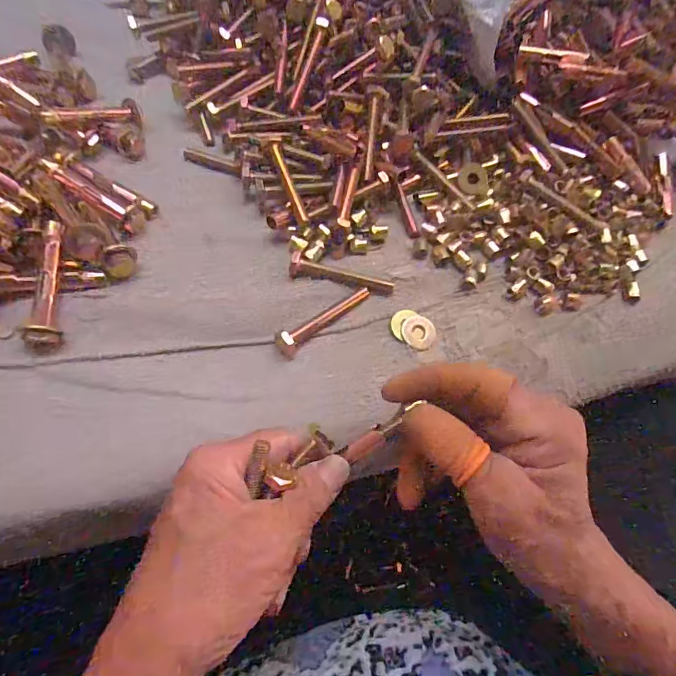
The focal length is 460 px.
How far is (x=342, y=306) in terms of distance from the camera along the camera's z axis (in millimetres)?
271

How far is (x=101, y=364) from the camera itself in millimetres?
234

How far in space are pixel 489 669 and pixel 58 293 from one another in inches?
12.43

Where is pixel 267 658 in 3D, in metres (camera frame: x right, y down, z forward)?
(-0.042, 0.192, 0.276)

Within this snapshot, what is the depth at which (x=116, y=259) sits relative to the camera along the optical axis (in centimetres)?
25.4

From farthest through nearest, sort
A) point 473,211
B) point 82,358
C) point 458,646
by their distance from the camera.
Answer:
point 473,211 > point 458,646 > point 82,358

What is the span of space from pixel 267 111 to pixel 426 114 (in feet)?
0.356

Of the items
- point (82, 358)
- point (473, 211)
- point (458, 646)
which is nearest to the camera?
point (82, 358)

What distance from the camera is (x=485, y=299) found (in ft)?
0.959

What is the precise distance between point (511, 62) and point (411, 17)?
0.082 m

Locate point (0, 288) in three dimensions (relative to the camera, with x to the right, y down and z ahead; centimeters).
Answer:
(-17.0, -2.5, 23.3)

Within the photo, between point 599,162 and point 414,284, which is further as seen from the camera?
point 599,162

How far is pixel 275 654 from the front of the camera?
0.279 meters

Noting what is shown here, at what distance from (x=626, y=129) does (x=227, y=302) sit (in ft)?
0.985

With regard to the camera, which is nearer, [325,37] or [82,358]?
[82,358]

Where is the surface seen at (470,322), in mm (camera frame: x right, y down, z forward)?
(81, -10, 284)

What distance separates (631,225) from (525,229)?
83 millimetres

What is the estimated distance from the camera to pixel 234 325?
25.5 centimetres

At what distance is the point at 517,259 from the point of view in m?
0.297

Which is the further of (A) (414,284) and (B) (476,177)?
(B) (476,177)

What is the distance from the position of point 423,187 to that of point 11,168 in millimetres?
248

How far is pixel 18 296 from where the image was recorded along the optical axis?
9.27 inches

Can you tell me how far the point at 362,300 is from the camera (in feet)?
0.905
